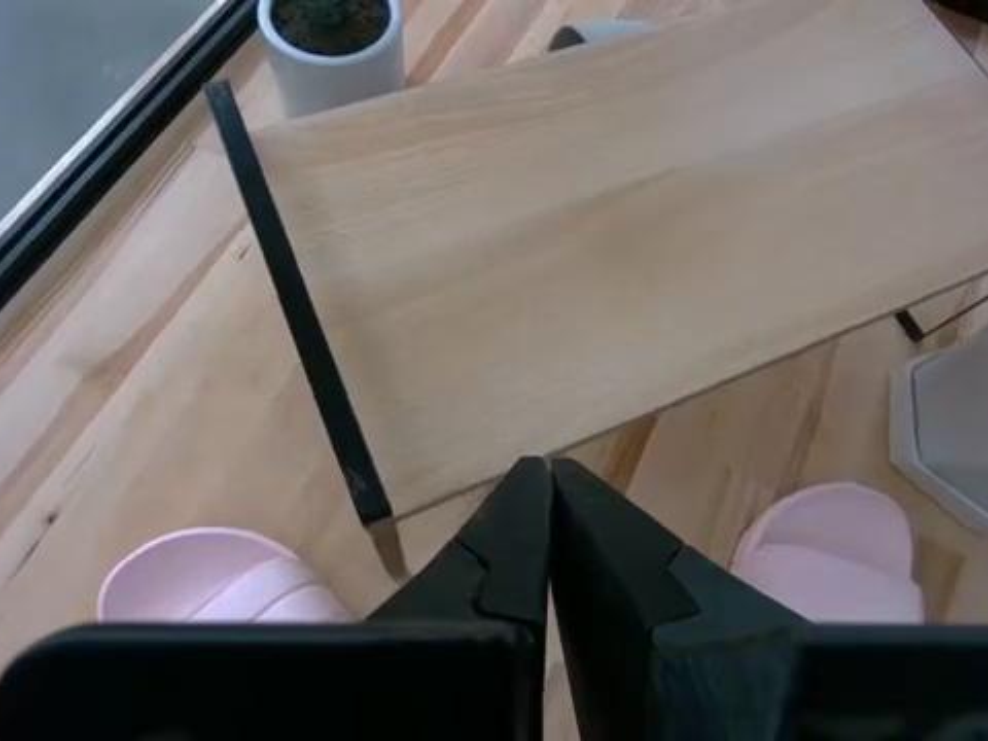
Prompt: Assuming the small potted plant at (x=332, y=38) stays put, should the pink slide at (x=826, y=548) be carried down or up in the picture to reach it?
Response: up

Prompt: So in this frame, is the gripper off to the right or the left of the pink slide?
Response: left

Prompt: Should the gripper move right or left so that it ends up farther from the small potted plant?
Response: right

